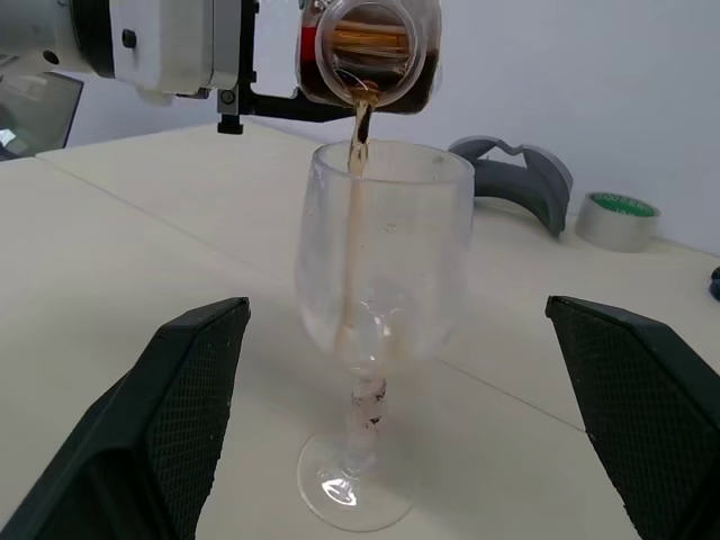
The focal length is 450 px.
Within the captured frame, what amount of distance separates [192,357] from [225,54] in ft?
0.45

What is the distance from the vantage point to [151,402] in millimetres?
61

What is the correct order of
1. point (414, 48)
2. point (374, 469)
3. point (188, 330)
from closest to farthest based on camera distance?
point (188, 330)
point (414, 48)
point (374, 469)

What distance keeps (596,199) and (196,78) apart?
0.50 metres

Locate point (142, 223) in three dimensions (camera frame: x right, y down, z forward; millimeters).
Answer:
(-225, -49, 468)

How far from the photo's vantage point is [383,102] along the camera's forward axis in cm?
16.5

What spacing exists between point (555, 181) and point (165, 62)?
46.5 cm

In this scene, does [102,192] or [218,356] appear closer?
[218,356]

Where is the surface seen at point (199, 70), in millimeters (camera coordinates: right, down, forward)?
(-57, -73, 162)

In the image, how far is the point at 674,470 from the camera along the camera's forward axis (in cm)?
6.3

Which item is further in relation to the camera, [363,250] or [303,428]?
[303,428]

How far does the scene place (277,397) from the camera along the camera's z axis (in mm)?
270

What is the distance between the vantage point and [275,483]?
0.22 meters

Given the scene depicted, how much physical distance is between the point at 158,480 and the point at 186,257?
0.38 metres

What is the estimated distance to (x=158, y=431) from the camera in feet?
0.20

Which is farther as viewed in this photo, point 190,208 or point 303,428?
point 190,208

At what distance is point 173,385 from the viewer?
6.4 cm

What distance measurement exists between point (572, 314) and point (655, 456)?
0.107 feet

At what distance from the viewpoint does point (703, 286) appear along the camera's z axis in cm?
45.8

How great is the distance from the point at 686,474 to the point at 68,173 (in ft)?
2.22

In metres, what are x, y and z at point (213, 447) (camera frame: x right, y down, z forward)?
(-0.025, 0.032, 0.079)

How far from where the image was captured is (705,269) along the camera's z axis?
1.603 ft

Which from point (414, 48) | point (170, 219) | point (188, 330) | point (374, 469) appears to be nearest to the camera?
point (188, 330)
